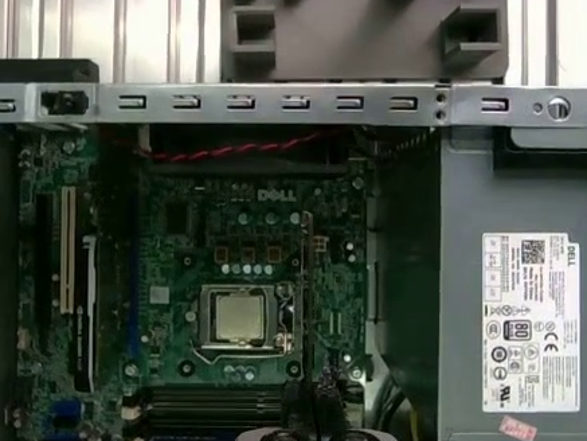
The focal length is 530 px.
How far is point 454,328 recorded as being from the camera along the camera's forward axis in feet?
0.769

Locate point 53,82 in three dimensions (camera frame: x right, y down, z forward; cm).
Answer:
(-10.7, -6.1, 23.0)

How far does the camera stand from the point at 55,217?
0.362 meters

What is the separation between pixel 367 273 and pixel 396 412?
101 mm

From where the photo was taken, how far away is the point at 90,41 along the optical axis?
37.4 centimetres

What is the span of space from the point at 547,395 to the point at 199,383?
0.228 m

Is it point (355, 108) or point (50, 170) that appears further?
point (50, 170)

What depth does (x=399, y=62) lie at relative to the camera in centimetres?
37.6

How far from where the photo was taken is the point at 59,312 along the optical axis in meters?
0.365

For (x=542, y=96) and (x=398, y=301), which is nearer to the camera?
(x=542, y=96)

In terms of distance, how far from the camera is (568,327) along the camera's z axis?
23.5cm

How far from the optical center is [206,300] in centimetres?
36.9

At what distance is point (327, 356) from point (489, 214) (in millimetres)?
184

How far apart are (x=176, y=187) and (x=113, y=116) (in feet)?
0.523

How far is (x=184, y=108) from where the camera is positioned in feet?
0.692

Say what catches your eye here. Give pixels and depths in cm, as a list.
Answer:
- power supply (533, 320): 23.5 cm

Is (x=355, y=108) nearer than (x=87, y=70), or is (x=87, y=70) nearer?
(x=355, y=108)

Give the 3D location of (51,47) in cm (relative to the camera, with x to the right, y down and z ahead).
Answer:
(-17.6, -12.5, 37.3)
